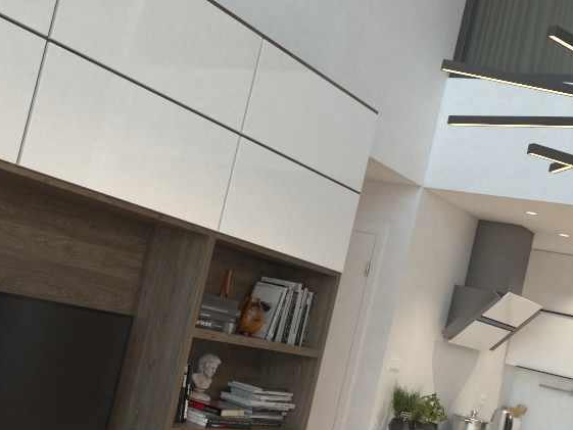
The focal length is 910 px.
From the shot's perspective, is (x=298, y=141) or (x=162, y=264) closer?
(x=162, y=264)

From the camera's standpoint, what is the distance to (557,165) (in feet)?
9.58

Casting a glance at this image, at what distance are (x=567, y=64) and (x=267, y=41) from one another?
247 centimetres

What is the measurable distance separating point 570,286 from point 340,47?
3413 mm

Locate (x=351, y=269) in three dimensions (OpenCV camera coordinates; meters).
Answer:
(0.42, 0.35, 5.78)

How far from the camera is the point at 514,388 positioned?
748cm

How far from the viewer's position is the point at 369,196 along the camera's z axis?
19.1ft

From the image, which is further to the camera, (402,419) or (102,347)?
(402,419)

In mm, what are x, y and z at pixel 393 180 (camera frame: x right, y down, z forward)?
(661, -213, 5645)

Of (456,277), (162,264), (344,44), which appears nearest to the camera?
(162,264)

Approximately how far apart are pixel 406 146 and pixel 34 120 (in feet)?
10.1

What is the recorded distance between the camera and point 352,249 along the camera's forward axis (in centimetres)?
581

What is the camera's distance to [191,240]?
139 inches

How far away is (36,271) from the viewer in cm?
319

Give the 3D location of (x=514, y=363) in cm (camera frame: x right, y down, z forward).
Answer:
(180, 118, 721)

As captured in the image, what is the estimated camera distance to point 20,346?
9.84 feet

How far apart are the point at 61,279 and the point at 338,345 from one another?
9.01ft

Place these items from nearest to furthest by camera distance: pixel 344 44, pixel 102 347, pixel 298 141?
pixel 102 347
pixel 298 141
pixel 344 44

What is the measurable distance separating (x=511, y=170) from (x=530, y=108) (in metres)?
0.37

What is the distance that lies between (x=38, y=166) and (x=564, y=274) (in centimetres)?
534

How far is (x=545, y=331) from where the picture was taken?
7.13m

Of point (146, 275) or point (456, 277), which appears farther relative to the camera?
point (456, 277)

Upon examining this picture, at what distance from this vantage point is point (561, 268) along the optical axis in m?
7.18
